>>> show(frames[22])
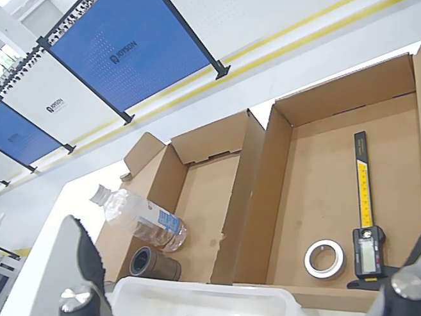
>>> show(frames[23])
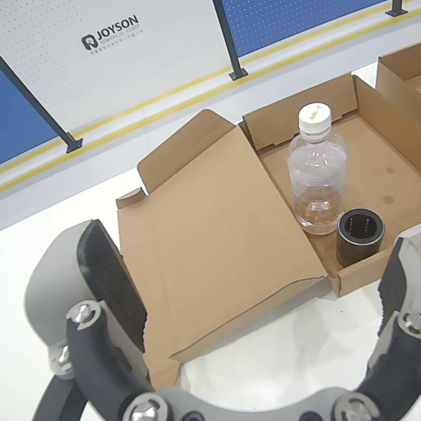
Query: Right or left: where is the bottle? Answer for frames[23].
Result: right
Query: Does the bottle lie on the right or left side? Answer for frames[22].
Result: left
